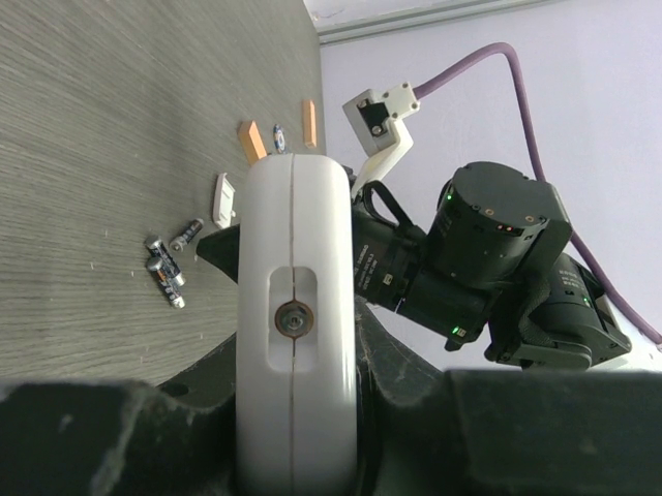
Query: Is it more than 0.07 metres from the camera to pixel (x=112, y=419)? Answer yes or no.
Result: No.
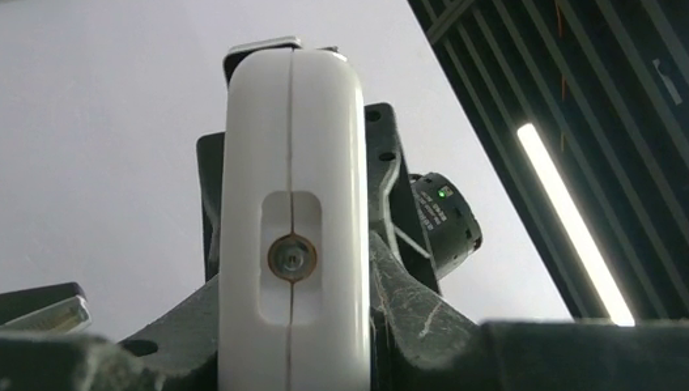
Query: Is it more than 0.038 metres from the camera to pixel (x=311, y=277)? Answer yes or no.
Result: Yes.
